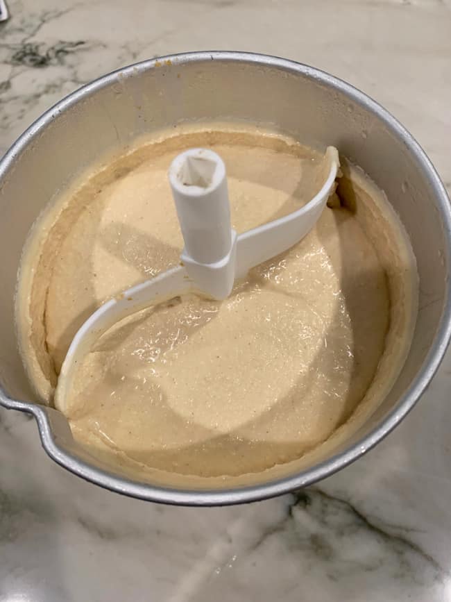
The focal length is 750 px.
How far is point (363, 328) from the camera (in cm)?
30.9
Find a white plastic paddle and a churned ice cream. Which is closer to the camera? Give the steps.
White plastic paddle: pixel (200, 248), depth ≈ 26.8 cm
Churned ice cream: pixel (233, 343), depth ≈ 30.8 cm
Depths: 26.8 < 30.8
Closer to the camera: white plastic paddle
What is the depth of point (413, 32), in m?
0.396
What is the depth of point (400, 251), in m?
0.309
